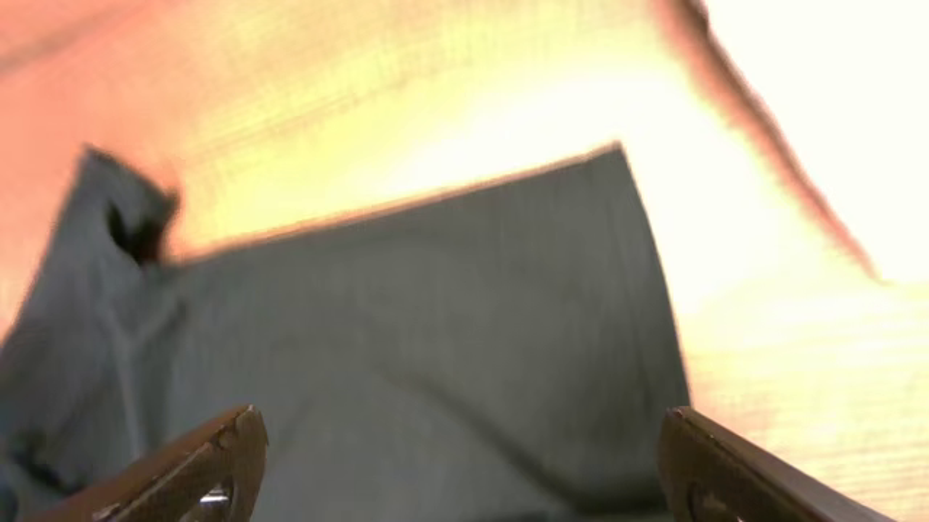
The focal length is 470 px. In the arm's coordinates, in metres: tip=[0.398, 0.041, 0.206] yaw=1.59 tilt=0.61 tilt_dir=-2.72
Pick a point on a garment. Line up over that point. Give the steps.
Garment: pixel (440, 338)
Spot straight below the gripper: (550, 355)
Offset right in the picture ~ -0.073 m
Offset up in the picture ~ 0.009 m
Picture right, in the arm's axes = (cos(yaw), sin(yaw)) = (cos(1.59), sin(1.59)) = (-0.019, 1.000)
Picture up, in the arm's axes = (-sin(yaw), cos(yaw)) = (-1.000, -0.019)
Move = offset right * picture right + offset up * picture up = -0.073 * (-0.019, 1.000) + 0.009 * (-1.000, -0.019) = (-0.008, -0.073) m
Goal = tip + move = (0.398, 0.041) + (-0.008, -0.073) = (0.390, -0.032) m
Distance to move = sqrt((-0.008)**2 + (-0.073)**2) = 0.073 m
Lined up before moving (within 0.02 m)? 0.073 >= 0.02, so no
